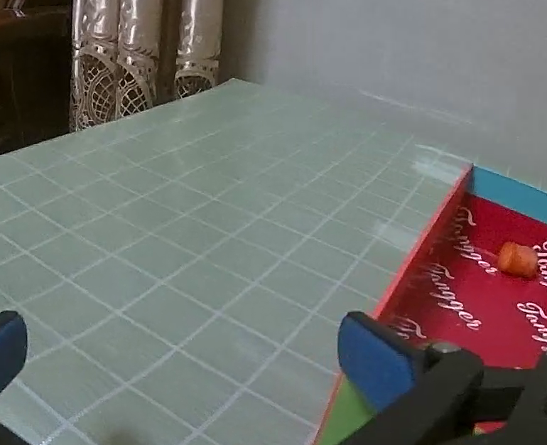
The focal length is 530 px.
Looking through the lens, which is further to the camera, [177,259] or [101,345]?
[177,259]

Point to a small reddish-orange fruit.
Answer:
(518, 259)

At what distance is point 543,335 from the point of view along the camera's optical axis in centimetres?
28.0

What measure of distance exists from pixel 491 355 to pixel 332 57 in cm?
47.7

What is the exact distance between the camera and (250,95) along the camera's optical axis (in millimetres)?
615

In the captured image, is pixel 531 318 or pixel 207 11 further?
pixel 207 11

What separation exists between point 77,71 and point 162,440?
0.60 m

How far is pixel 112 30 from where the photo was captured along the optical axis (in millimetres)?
612

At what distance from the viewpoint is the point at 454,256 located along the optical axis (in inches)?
13.63

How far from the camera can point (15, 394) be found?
0.613 feet

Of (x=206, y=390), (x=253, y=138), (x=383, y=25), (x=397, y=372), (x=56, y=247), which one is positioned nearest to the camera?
(x=397, y=372)

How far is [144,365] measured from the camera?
222 millimetres

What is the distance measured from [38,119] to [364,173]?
49.8 centimetres

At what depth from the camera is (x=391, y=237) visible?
360mm

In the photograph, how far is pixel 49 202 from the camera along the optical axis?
1.077ft

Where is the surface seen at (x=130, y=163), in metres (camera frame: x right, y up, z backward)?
(-0.111, 0.046, -0.402)

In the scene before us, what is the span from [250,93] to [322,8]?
14.7 centimetres

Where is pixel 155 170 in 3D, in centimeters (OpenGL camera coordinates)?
(-8.9, 3.9, -39.5)
